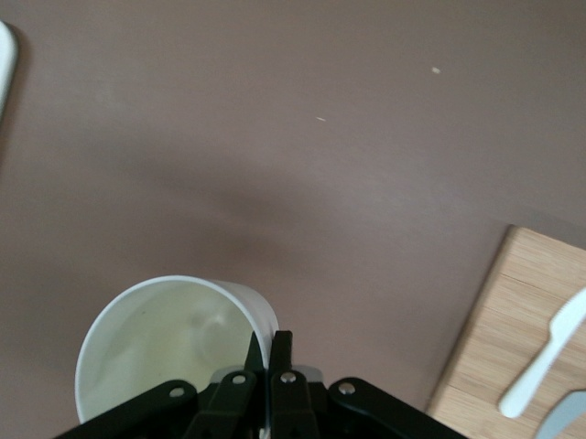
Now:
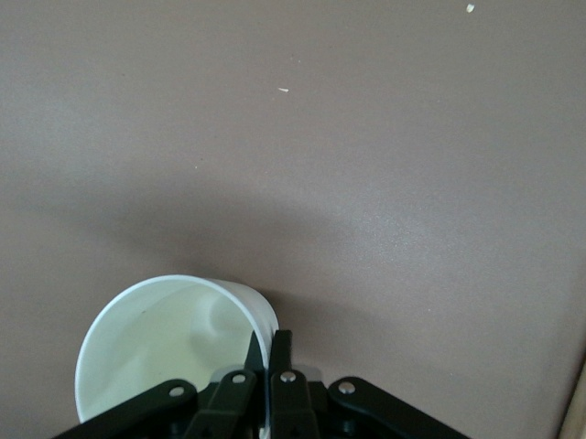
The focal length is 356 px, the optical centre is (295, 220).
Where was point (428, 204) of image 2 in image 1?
[405, 191]
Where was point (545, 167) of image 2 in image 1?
[475, 171]
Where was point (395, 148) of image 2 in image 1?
[387, 158]
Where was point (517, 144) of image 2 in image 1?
[460, 157]
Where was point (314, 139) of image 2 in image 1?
[340, 151]
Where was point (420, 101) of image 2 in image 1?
[404, 130]
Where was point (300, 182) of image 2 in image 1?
[332, 177]
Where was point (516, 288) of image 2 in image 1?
[453, 240]
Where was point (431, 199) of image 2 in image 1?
[407, 189]
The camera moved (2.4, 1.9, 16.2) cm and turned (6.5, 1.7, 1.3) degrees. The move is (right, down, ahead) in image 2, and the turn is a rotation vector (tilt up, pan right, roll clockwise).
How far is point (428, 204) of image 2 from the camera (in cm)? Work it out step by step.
In image 1: (405, 191)
Lens distortion: small
With the camera's turn undone = (405, 191) rotated by (-6.5, -1.7, -1.3) degrees = (393, 229)
Parallax in x = 393 − 428 = -35 px
Pixels from centre = 393 − 295 = 98 px
Depth = (focal length × move right − pixels from centre × move ahead) ÷ parallax = (356 × 2.4 − 98 × 16.2) ÷ (-35) = (854.4 − 1587.6) ÷ (-35) = -733.2 ÷ (-35) = 20.9 cm
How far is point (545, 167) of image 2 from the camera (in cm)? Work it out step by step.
In image 1: (475, 171)
Lens distortion: small
With the camera's turn undone = (475, 171) rotated by (-6.5, -1.7, -1.3) degrees = (460, 208)
Parallax in x = 460 − 545 = -85 px
Pixels from centre = 460 − 295 = 165 px
Depth = (focal length × move right − pixels from centre × move ahead) ÷ parallax = (356 × 2.4 − 165 × 16.2) ÷ (-85) = (854.4 − 2673) ÷ (-85) = -1818.6 ÷ (-85) = 21.4 cm
